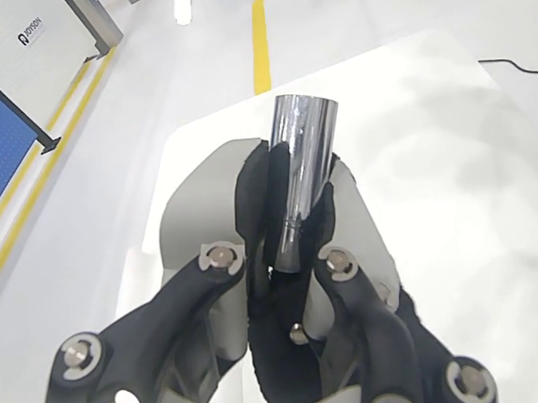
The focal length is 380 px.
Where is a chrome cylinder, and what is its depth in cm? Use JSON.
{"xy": [303, 124], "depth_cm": 10.8}
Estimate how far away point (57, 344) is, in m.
1.43
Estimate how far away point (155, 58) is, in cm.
312.3
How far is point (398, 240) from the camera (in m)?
0.45
